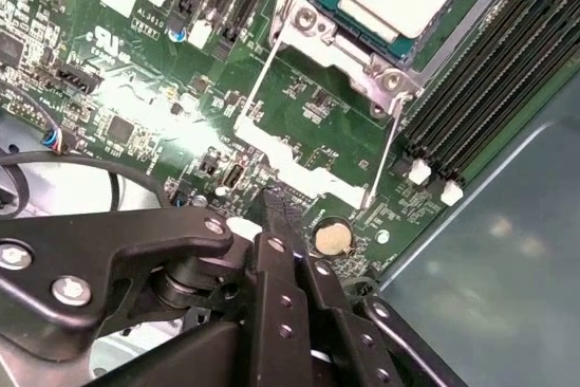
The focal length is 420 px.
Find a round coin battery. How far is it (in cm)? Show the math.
Position in the image: (331, 238)
Opposite edges: (312, 237), (353, 237)
Size in the image = 353 - 312 = 41 px
Actual size ≈ 2.2 cm
Depth = focal length · actual size / size in the image = 420 · 2.2 / 41 = 22.5 cm
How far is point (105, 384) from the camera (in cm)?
6.3
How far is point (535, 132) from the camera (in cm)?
18.9
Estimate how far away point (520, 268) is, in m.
0.17
